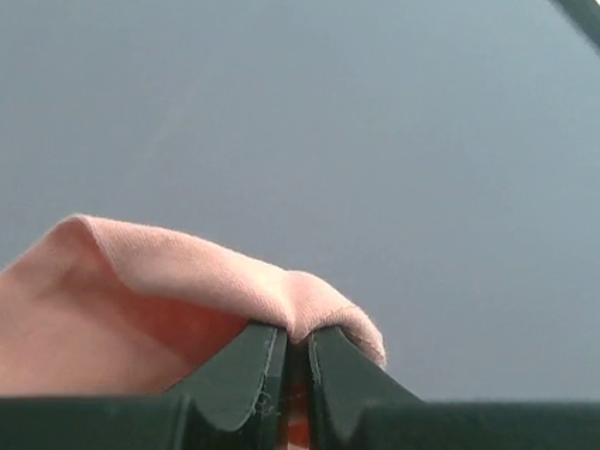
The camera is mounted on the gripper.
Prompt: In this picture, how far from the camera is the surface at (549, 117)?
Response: 744 millimeters.

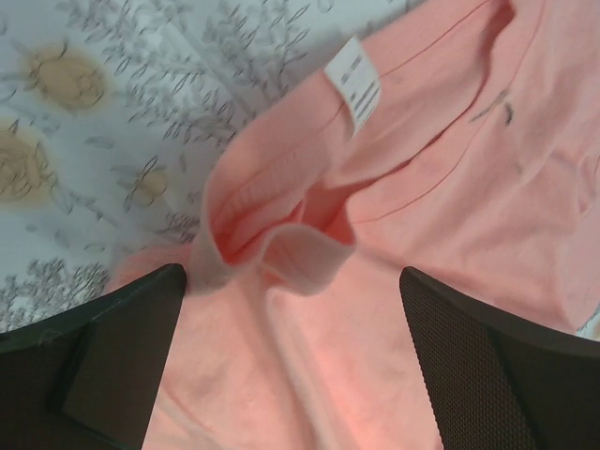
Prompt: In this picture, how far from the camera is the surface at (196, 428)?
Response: 228 millimeters.

